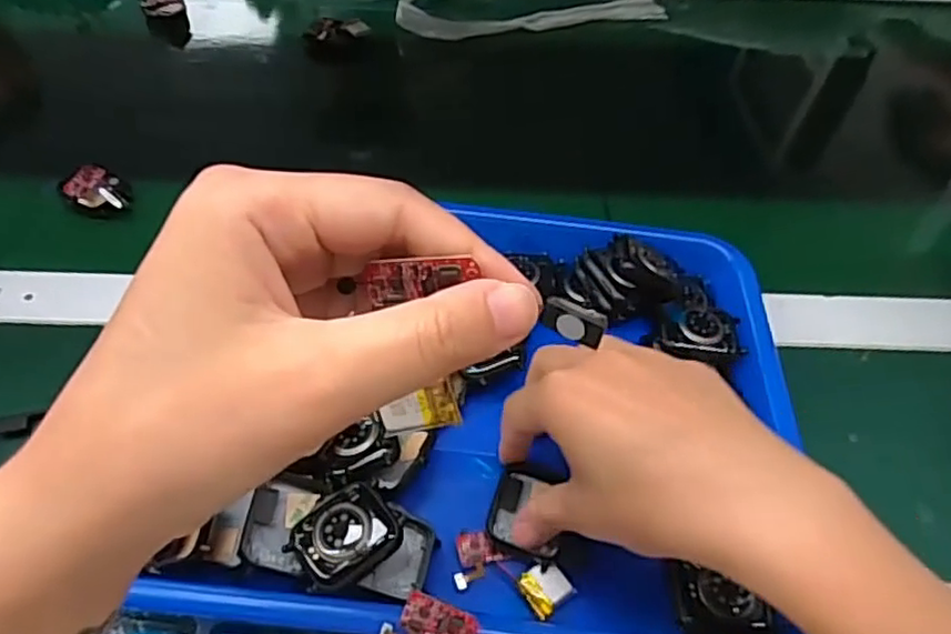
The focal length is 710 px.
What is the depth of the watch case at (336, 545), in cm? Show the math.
Edge pixels: (303, 571), (387, 501)
Real size: about 4.6 cm
Apparent size = sqrt((387 - 303)^2 + (571 - 501)^2) = 109 px
Distance from the camera = focal length * real size / apparent size = 710 * 4.6 / 109 = 30.0 cm
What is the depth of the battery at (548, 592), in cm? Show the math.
Edge pixels: (521, 573), (552, 616)
Real size: about 2.3 cm
Apparent size = sqrt((552 - 521)^2 + (616 - 573)^2) = 53 px
Distance from the camera = focal length * real size / apparent size = 710 * 2.3 / 53 = 30.8 cm
